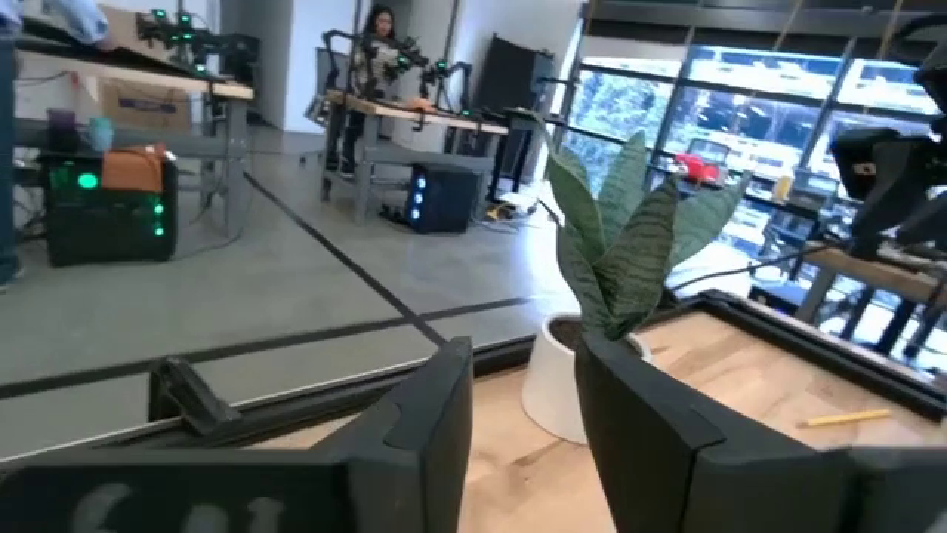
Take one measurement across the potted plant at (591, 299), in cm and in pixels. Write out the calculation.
Actual span ≈ 23.7 cm
Endpoints: (541, 426), (646, 160)
Span in pixels = √((646 − 541)² + (426 − 160)²) = 286 px
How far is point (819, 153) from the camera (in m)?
4.03
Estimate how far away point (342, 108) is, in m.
3.55
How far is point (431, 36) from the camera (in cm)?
473.3
